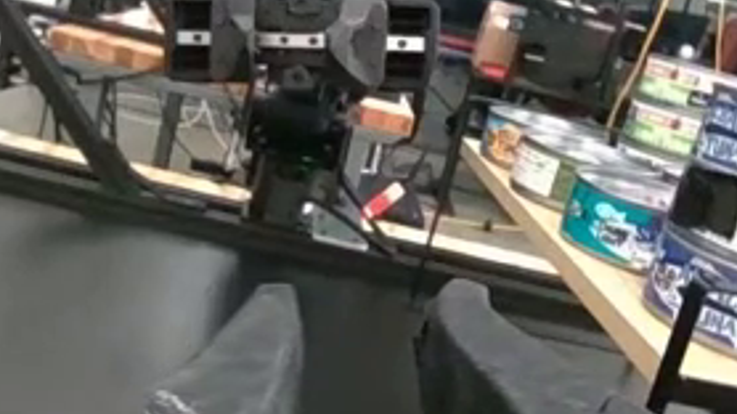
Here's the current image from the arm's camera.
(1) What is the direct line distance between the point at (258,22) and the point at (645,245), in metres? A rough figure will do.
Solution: Approximately 0.31 m.
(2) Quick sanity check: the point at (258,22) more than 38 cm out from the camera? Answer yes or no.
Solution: Yes.
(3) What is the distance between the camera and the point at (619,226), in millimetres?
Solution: Approximately 421 mm.
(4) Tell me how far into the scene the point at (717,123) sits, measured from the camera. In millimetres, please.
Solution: Approximately 344 mm.
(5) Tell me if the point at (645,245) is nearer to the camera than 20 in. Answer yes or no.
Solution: Yes.
